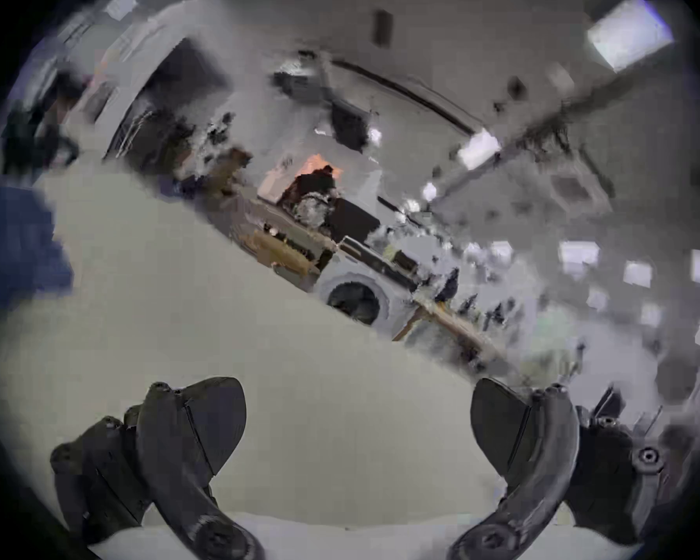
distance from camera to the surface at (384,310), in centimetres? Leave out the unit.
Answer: 146.6
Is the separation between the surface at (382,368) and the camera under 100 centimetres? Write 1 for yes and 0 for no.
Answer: 1
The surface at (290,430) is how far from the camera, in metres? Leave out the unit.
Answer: 0.307
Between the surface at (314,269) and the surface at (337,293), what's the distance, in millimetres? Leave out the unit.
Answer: 350
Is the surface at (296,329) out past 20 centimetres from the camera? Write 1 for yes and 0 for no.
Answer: 1
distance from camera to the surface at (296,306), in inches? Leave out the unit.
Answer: 29.3
